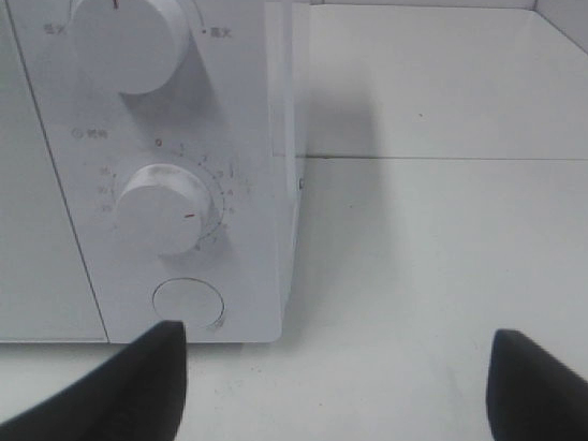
Question: In the gripper's own frame, what is the left/right and up/down move toward the round button located at (130,30), in mm?
Answer: Move 71 mm left and 68 mm up to align with the round button located at (130,30).

Question: Could you estimate how far the round button located at (130,30) is from the camera, in mm?
Answer: It's about 184 mm away.

